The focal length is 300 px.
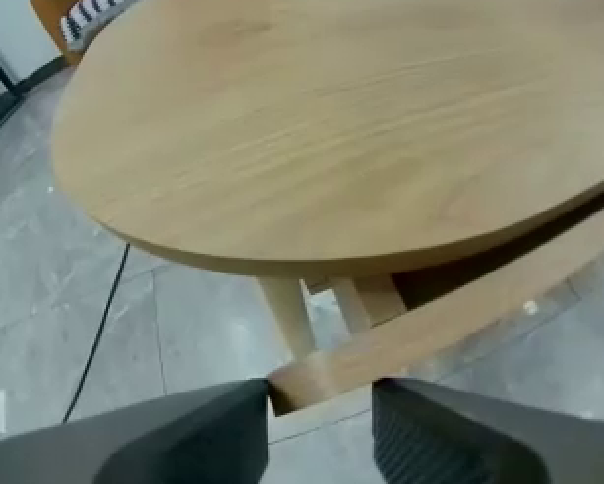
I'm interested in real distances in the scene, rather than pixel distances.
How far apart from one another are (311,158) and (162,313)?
565 mm

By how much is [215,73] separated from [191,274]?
0.507 m

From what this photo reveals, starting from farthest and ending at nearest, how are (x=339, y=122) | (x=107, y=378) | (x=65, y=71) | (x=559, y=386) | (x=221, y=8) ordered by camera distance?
1. (x=65, y=71)
2. (x=107, y=378)
3. (x=559, y=386)
4. (x=221, y=8)
5. (x=339, y=122)

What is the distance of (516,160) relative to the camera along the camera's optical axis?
8.8 cm

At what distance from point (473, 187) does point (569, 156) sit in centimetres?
4.8

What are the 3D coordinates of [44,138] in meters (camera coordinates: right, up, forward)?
(-1.163, 0.450, 1.055)

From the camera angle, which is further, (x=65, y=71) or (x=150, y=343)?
(x=65, y=71)

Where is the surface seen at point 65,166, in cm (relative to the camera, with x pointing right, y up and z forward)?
(-11.8, 3.7, 12.4)

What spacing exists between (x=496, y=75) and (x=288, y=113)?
0.326 ft

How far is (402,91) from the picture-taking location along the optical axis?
111 mm

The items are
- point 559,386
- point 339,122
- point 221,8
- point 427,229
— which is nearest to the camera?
point 427,229

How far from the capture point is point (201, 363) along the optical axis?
1.659ft

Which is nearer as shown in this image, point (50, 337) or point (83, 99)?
point (83, 99)

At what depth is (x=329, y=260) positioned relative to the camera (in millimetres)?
82

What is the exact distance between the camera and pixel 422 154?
0.094m

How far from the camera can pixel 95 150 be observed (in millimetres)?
125

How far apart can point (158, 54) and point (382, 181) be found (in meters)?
0.180

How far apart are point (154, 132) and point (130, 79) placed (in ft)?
0.235

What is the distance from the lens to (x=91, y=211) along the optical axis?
105mm

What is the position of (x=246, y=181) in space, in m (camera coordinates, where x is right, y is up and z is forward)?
(-0.019, 0.021, 0.099)

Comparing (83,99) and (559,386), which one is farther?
(559,386)

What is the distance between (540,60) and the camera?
115mm

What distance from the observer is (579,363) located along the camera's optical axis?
395mm
